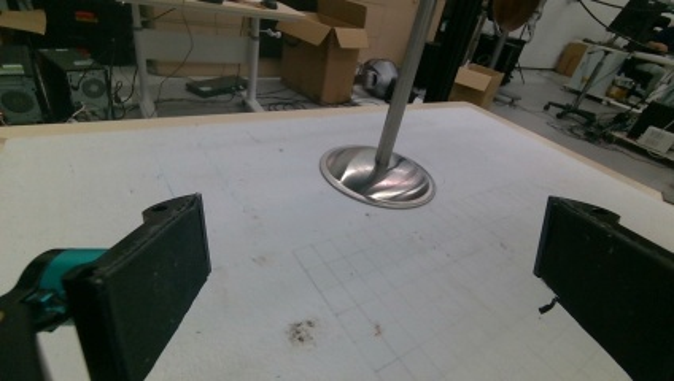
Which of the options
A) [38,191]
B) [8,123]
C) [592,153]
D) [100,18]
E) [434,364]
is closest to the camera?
[434,364]

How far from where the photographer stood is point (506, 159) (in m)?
0.571

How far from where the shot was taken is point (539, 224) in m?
0.416

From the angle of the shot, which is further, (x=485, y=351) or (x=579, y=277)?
(x=485, y=351)

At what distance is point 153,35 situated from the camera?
68.27 inches

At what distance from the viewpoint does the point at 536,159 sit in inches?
23.55

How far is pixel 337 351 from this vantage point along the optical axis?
23.2 centimetres

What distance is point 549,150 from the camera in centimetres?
65.7

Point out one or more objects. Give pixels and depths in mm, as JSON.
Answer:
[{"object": "mat", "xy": [374, 310], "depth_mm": 265}]

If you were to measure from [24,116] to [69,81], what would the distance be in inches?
8.16

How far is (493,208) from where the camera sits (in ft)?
1.398

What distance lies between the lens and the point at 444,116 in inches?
27.83

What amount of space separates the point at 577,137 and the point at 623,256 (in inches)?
140.74

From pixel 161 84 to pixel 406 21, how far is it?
6.828 feet

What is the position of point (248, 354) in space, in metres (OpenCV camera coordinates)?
(-0.056, 0.105, 0.219)

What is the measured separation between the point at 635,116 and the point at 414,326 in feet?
13.116

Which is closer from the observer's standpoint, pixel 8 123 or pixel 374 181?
pixel 374 181

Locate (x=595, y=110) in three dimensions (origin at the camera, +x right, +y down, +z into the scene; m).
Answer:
(2.698, -0.841, 3.578)
